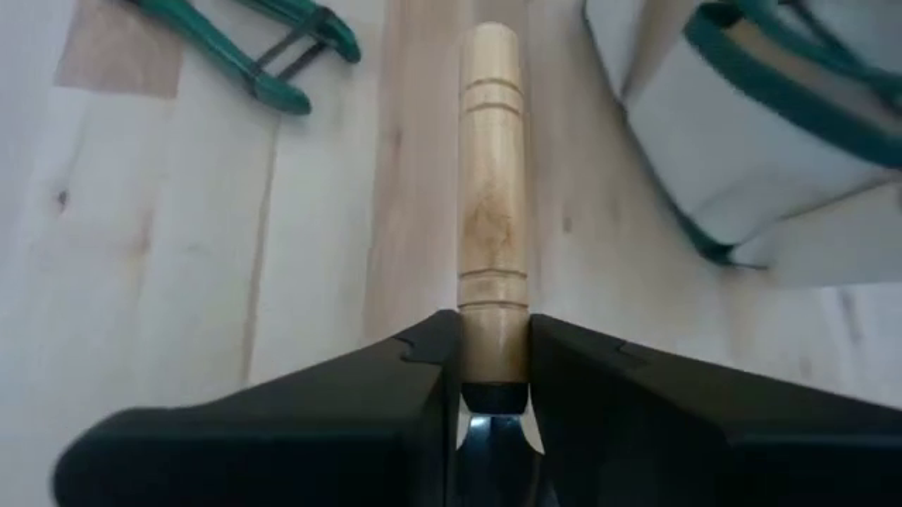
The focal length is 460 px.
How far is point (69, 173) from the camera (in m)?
0.182
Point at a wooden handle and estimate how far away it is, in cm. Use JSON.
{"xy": [493, 302], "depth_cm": 10.0}
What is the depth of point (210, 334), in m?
0.178
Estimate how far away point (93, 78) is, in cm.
19.3
